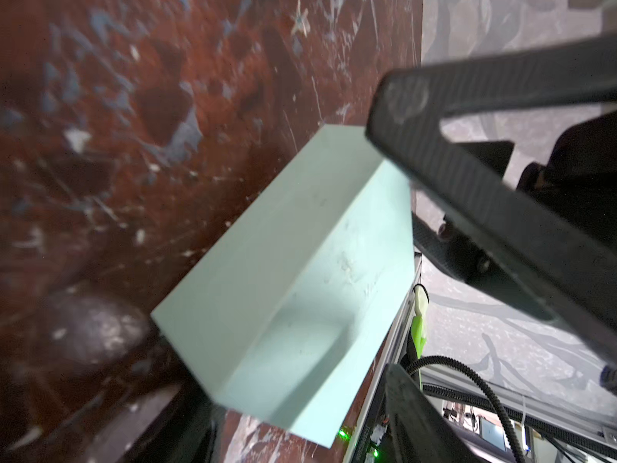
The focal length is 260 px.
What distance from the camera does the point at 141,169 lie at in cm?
6.8

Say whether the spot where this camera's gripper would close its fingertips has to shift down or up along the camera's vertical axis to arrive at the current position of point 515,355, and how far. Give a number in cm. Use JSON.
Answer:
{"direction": "down", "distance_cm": 17.6}

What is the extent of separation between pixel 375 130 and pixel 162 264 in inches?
2.68

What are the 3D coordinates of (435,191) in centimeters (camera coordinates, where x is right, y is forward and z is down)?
(2.7, 5.6, -0.8)

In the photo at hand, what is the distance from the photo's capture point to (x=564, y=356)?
45.7cm

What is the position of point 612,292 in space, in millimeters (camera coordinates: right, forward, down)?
(54, 46, 10)

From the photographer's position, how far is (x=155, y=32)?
0.07 m

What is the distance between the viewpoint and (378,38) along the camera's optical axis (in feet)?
0.63

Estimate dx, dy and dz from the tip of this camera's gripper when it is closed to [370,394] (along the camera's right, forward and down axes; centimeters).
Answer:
(7.4, 21.4, 13.0)

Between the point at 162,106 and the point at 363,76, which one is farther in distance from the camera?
the point at 363,76

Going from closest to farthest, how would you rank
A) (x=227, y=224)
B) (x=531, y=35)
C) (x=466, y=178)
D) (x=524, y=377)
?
(x=466, y=178)
(x=227, y=224)
(x=531, y=35)
(x=524, y=377)

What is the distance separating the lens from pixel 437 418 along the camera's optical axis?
68 mm

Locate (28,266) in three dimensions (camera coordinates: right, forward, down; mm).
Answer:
(-57, 52, 7)

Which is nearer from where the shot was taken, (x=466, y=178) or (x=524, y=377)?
(x=466, y=178)

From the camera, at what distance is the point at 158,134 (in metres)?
0.07

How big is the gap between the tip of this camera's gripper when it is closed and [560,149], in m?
0.13

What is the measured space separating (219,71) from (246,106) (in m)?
0.01

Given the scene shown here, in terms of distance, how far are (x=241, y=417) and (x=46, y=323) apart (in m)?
0.09

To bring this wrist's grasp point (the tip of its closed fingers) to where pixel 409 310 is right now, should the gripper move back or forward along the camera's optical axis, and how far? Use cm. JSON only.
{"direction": "forward", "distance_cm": 33.1}

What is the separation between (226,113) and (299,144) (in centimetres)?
4.5

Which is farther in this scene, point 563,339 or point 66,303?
point 563,339

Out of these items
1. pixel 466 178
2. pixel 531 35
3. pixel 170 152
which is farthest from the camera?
pixel 531 35

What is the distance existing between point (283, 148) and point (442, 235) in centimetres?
8.9

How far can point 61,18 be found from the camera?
0.05 metres

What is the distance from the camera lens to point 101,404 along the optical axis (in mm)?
67

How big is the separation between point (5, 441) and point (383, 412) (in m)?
0.35

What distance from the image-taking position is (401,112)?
5.7cm
